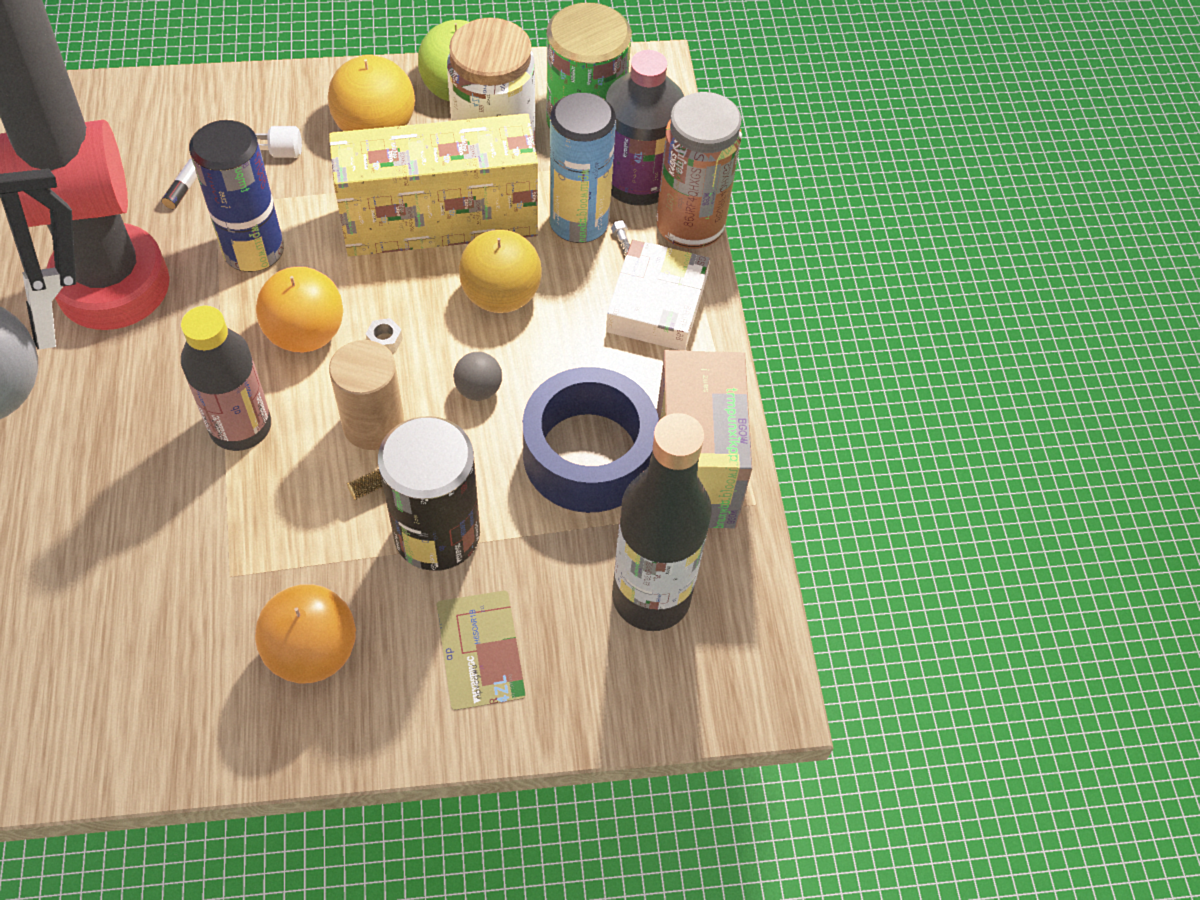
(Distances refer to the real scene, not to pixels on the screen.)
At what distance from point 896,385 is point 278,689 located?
4.096ft

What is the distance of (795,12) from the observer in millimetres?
2375

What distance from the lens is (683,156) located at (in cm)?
107.4

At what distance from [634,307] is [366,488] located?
26.9cm

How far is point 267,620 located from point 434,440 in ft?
0.554

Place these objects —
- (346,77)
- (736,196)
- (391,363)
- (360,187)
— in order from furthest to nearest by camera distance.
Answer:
1. (736,196)
2. (346,77)
3. (360,187)
4. (391,363)

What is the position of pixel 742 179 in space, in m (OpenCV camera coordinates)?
(0.233, -0.441, 2.166)

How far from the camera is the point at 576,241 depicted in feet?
3.818

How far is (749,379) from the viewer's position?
43.45 inches

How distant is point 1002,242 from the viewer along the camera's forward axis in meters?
2.119

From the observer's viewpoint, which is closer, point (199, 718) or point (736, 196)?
point (199, 718)

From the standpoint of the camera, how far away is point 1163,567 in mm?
1831

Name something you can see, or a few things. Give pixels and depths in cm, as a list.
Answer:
- can (237, 194): 105.4 cm

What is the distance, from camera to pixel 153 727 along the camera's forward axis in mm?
933

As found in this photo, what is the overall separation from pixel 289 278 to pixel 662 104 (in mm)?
340

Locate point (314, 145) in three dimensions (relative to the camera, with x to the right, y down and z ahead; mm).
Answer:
(-262, -279, 1218)

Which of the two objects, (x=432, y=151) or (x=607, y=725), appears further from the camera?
(x=432, y=151)

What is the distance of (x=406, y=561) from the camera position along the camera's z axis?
100.6cm
